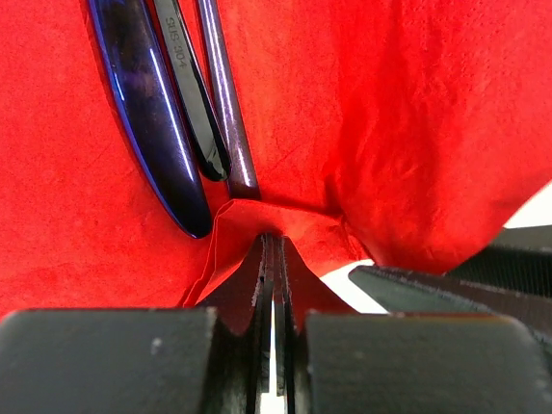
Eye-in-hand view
Let me check the distance from the black utensil at column 188, row 85 to the blue-purple utensil at column 144, row 94. (in inches)
0.5 inches.
How far is the napkin at column 405, row 114 away from the spot at column 335, row 80?
[a] 1.1 inches [b] 0.7 inches
[a]
In this picture, how far from the camera is the spot at column 287, row 61?
[a] 22.6 inches [b] 5.0 inches [c] 10.7 inches [d] 2.4 inches
[b]
How far does the spot at column 501, row 210 sit from the spot at column 249, row 277?
[a] 3.2 inches [b] 5.9 inches
[a]
